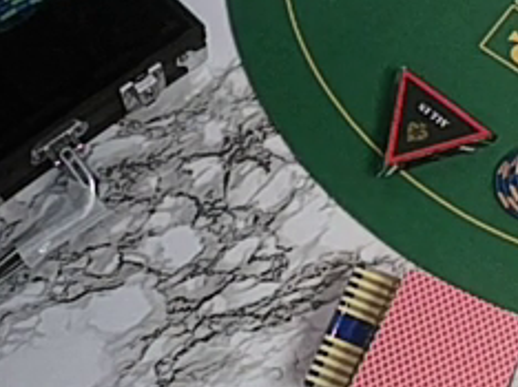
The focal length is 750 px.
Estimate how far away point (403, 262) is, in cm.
36.8
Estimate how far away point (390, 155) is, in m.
0.381
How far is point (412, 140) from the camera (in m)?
0.385
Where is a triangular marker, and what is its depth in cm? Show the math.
Pixel: (430, 127)
Edge pixels: (393, 121), (494, 137)
Apparent span = √((494 − 393)² + (137 − 121)²) = 102 px
Actual span ≈ 5.5 cm
Depth = focal length × actual span ÷ apparent span = 750 × 5.5 ÷ 102 = 40.4 cm
